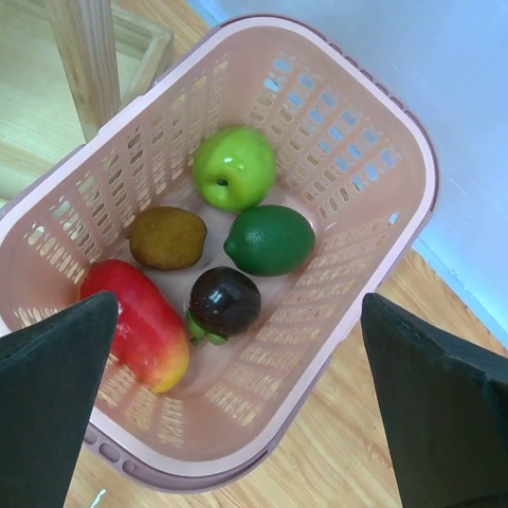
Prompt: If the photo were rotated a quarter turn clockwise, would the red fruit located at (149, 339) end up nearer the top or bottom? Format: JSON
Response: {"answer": "top"}

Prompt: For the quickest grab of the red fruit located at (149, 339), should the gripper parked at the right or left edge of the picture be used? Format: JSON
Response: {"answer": "left"}

